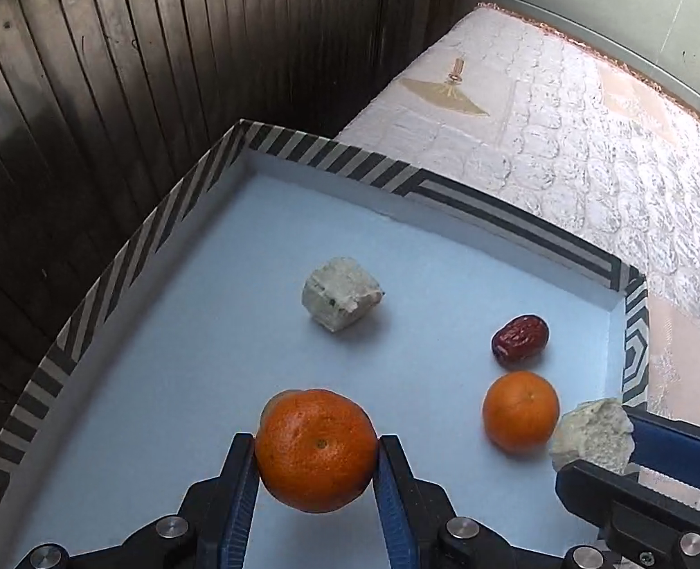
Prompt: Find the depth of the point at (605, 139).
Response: 31.3 centimetres.

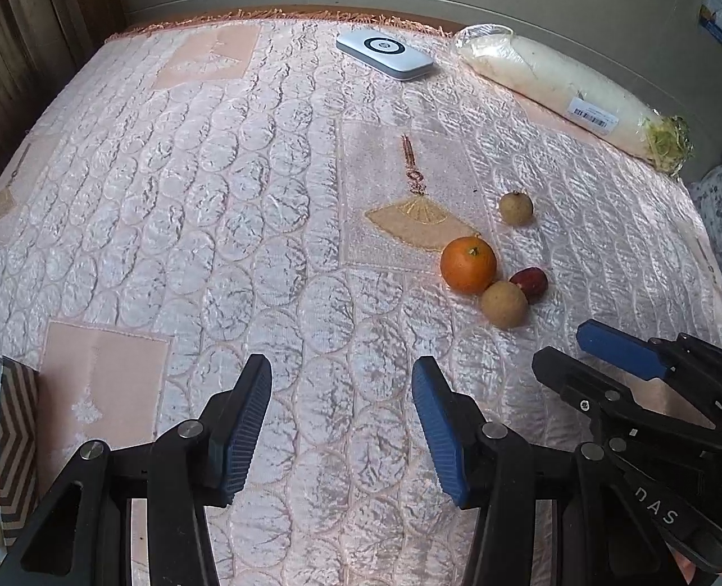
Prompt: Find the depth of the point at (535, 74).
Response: 26.6 centimetres.

